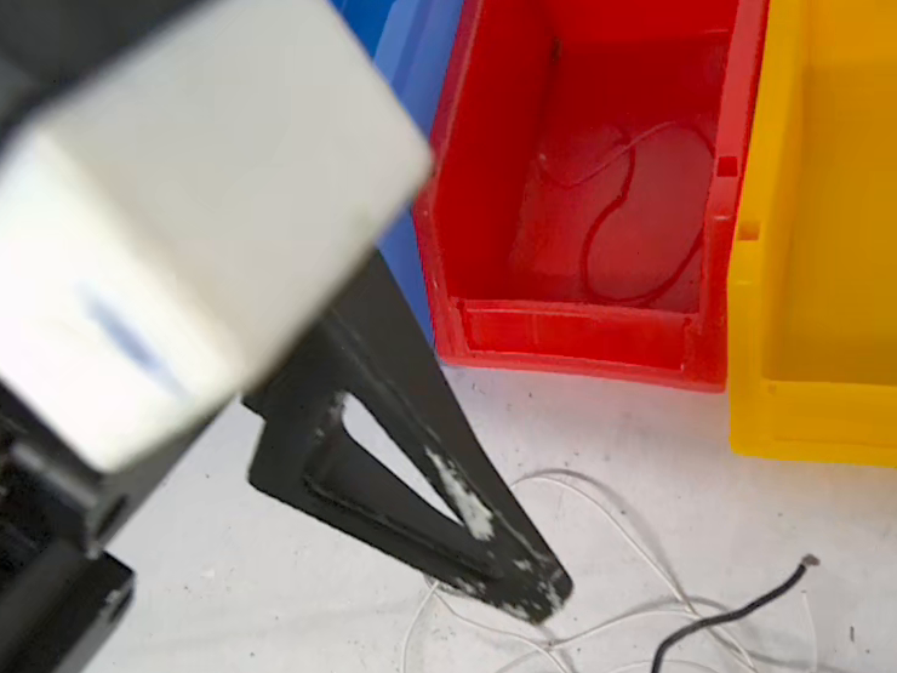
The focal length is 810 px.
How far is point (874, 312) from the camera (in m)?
0.32
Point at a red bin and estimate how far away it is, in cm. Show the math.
Position in the image: (578, 343)
Opposite edges: (444, 88), (752, 125)
Size in the image = √((752 - 444)² + (125 - 88)²) = 310 px
Real size ≈ 12.0 cm
Depth = focal length × real size / size in the image = 810 × 12.0 / 310 = 31.4 cm
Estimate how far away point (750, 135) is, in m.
0.28
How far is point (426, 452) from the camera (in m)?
0.15
